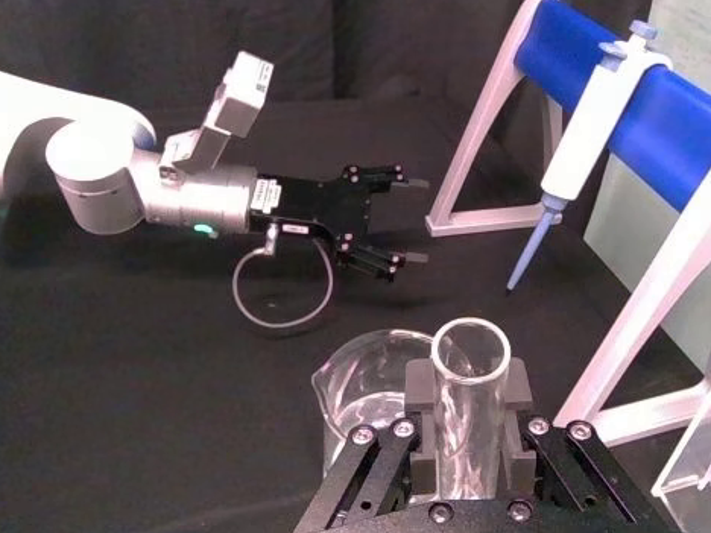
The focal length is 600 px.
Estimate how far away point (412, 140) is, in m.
0.851
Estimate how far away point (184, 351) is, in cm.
49.8
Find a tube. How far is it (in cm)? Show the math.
Position in the image: (470, 348)
Edge pixels: (435, 408), (503, 408)
Apparent size = 503 − 435 = 68 px
True size ≈ 1.6 cm
Depth = focal length × true size ÷ apparent size = 600 × 1.6 ÷ 68 = 14.1 cm
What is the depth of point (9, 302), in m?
0.520
